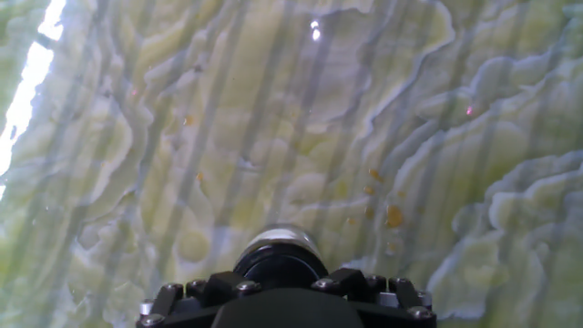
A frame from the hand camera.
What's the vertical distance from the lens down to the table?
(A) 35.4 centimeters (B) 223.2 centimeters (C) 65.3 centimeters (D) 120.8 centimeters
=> (A) 35.4 centimeters
